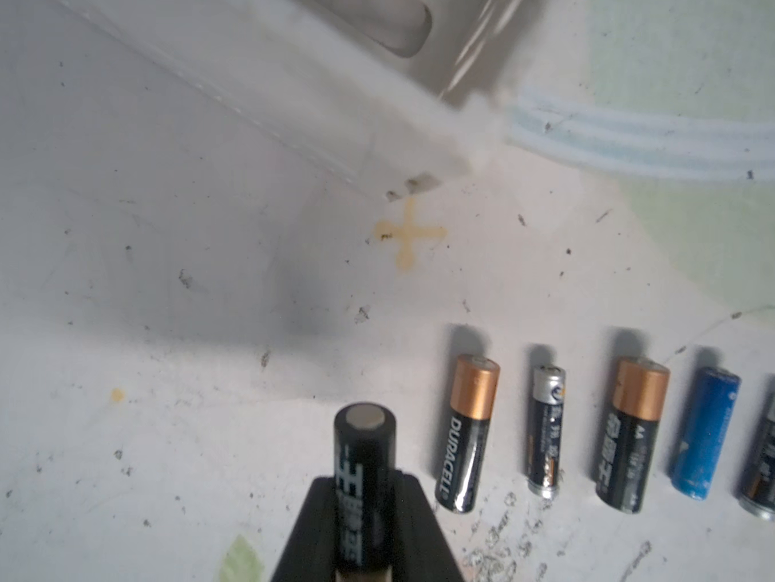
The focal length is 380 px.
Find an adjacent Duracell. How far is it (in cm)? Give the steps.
Location: (472, 429)
Edge pixels: (450, 511), (479, 355)
Apparent size = sqrt((479 - 450)^2 + (511 - 355)^2) = 159 px
Actual size ≈ 5.0 cm
Depth = focal length * actual size / apparent size = 380 * 5.0 / 159 = 11.9 cm
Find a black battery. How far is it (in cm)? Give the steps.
Location: (362, 445)
Edge pixels: (333, 487), (389, 487)
Apparent size = 389 - 333 = 56 px
Actual size ≈ 1.2 cm
Depth = focal length * actual size / apparent size = 380 * 1.2 / 56 = 8.1 cm
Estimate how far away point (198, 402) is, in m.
0.134
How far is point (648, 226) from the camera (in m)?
0.131
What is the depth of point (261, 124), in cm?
12.2
